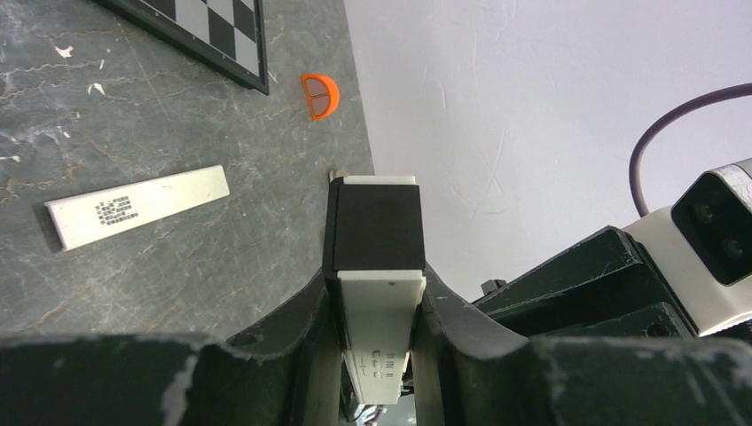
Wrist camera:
<question>Report the depth value at the white labelled strip at [100, 213]. (Unit: meters) Answer in JSON.</question>
<answer>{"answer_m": 0.233}</answer>
<question>Test: the white labelled strip at [100, 213] width greater than 0.04 m? Answer in JSON.</question>
<answer>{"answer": false}</answer>
